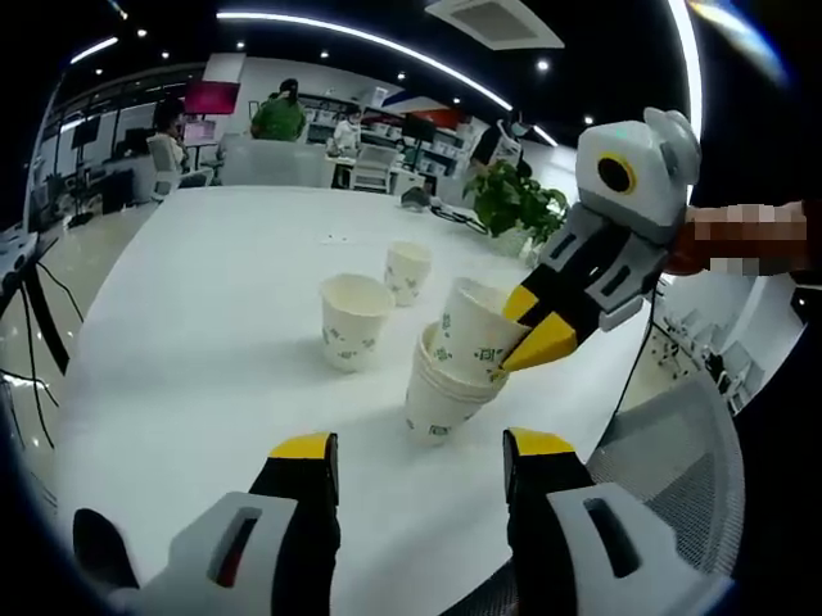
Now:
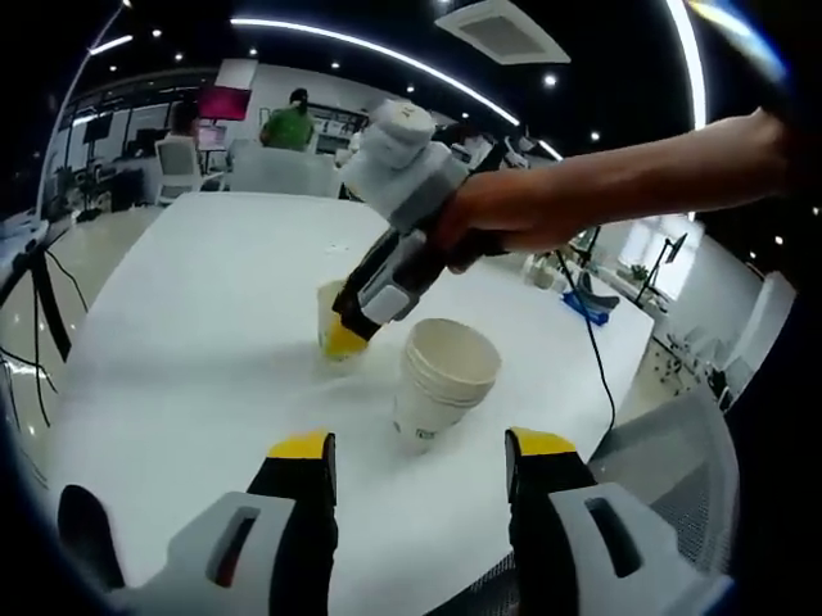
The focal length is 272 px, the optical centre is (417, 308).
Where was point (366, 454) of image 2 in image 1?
[378, 453]
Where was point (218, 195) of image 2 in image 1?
[211, 190]
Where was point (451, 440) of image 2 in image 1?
[461, 434]
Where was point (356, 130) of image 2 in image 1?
[346, 118]
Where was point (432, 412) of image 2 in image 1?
[444, 408]
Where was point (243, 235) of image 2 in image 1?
[238, 230]
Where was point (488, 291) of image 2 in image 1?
[488, 279]
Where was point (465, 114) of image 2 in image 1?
[457, 100]
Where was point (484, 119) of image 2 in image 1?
[477, 105]
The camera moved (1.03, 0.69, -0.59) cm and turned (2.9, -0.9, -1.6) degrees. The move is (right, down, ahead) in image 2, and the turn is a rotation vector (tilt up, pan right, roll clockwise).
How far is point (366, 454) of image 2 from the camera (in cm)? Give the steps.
Same point in image 1: (378, 453)
Lens distortion: too large to triangulate
Depth by eye ≈ 21.1 cm
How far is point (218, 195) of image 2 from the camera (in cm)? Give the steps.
Same point in image 1: (211, 190)
Lens distortion: too large to triangulate
Depth by eye ≈ 73.3 cm
